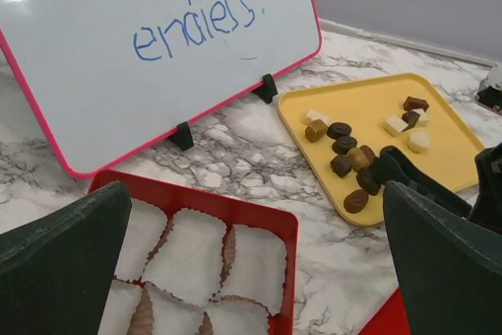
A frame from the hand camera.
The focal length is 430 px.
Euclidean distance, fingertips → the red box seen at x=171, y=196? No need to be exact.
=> 29 cm, roughly.
